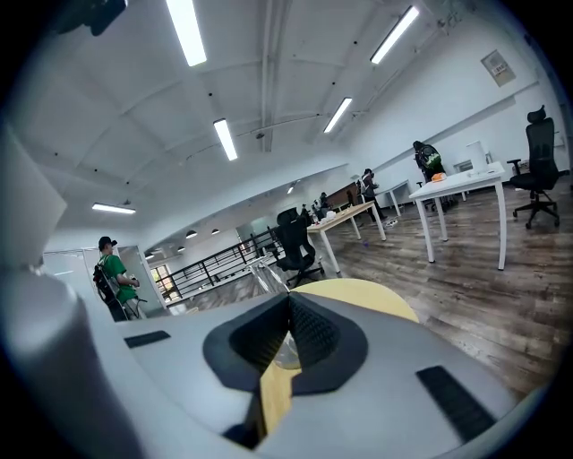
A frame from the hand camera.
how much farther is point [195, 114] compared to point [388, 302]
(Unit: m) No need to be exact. 1.7 m more distance.
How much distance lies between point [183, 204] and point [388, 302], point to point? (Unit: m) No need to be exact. approx 5.0 m
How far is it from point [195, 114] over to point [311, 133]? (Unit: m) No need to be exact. It's about 3.4 m.
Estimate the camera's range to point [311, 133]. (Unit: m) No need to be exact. Somewhere near 3.9 m.
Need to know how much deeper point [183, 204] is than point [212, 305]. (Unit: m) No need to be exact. Around 1.1 m, I think.
